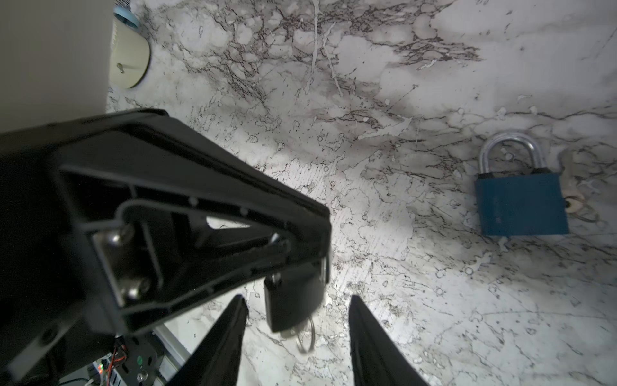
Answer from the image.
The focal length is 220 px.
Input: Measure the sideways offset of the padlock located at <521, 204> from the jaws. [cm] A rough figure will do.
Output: My estimate is 15 cm to the right.
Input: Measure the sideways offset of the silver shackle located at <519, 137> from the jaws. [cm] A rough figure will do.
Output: My estimate is 16 cm to the right.
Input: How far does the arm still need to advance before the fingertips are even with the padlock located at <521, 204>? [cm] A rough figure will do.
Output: Approximately 6 cm.
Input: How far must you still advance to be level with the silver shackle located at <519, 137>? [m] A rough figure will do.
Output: About 0.09 m, forward only.
